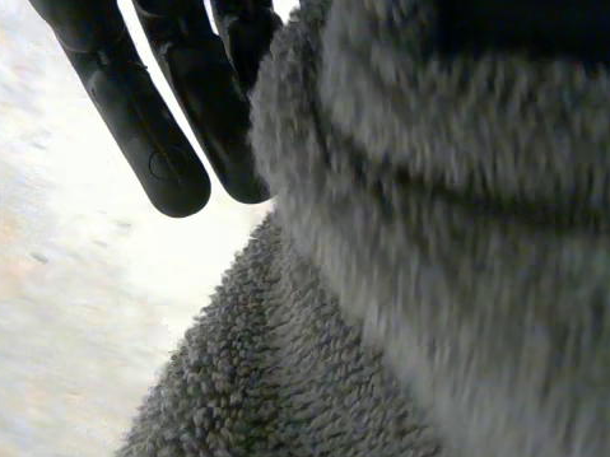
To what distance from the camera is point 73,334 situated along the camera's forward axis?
1.838ft

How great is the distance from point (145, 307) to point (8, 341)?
144 mm

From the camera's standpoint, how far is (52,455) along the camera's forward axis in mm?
503

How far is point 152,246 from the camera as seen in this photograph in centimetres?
62.8

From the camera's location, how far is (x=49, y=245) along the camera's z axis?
1.975 ft

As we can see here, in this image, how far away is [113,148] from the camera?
0.684 metres

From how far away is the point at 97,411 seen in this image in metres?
0.529

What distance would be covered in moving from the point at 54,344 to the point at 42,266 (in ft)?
0.314

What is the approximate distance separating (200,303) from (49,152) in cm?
29.3

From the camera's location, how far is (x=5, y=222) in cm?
60.4

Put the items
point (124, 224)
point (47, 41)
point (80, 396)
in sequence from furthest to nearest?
point (47, 41)
point (124, 224)
point (80, 396)

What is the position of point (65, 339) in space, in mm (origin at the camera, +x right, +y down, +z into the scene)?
(-263, 122, 556)

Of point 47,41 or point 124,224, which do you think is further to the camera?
point 47,41

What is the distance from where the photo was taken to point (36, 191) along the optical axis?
631 millimetres

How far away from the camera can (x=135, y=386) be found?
1.796 feet

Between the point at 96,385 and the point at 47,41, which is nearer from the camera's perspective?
the point at 96,385

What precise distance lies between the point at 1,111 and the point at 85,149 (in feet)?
0.419

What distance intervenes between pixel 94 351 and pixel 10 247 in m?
0.165

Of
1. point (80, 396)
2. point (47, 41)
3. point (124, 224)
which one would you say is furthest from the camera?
point (47, 41)

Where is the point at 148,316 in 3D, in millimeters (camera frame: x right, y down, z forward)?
(-182, 102, 587)

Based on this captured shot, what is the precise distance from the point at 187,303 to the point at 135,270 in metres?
0.076

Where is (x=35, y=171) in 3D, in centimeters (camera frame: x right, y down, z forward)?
(-34.8, -7.4, 64.3)
